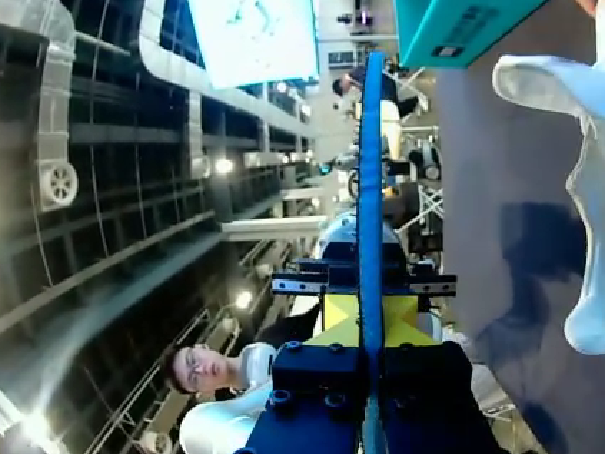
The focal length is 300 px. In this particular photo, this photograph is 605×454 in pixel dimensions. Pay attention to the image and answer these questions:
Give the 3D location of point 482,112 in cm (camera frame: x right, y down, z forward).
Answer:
(33.1, -21.6, 46.1)

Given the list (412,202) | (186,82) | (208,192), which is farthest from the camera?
(208,192)

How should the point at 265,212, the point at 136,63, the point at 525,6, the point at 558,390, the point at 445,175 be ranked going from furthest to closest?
the point at 265,212
the point at 136,63
the point at 445,175
the point at 558,390
the point at 525,6

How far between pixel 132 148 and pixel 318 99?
14.037 feet

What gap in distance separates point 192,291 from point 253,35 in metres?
5.758

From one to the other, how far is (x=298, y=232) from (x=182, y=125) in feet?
11.527

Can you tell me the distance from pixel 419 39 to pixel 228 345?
732.8cm

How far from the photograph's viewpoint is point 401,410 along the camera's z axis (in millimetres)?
66

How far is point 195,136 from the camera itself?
612.1cm

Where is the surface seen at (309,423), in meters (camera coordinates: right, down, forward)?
(-0.001, 0.051, 0.067)

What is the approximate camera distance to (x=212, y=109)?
663.4cm

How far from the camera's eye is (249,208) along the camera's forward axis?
7.726 metres

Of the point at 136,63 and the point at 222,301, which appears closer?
the point at 136,63

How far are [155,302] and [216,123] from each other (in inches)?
169.99

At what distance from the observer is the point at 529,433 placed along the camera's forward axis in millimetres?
1170

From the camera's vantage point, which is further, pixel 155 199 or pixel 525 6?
pixel 155 199

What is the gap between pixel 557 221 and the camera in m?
0.276

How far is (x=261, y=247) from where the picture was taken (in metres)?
7.758

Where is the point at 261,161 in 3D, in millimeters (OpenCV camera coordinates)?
(-1104, -1658, 7605)

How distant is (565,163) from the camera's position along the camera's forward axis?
24.6 centimetres

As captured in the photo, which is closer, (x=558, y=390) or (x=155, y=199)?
(x=558, y=390)

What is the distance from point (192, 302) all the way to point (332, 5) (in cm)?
754.6

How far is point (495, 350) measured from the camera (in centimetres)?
47.2
